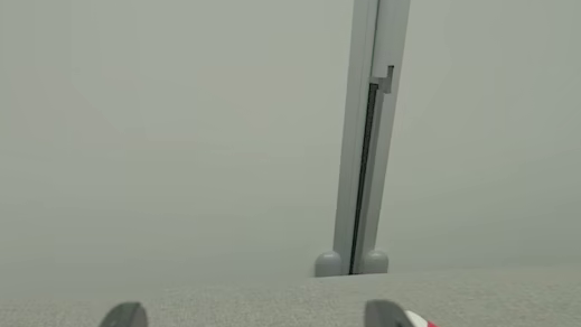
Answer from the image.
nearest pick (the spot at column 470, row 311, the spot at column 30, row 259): The spot at column 470, row 311.
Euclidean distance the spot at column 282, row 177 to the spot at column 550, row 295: 16.1 in.
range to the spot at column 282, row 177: 30.7 in.
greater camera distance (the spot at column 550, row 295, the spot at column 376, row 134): The spot at column 376, row 134.
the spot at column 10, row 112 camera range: 27.1 in.
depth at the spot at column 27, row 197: 28.3 in.
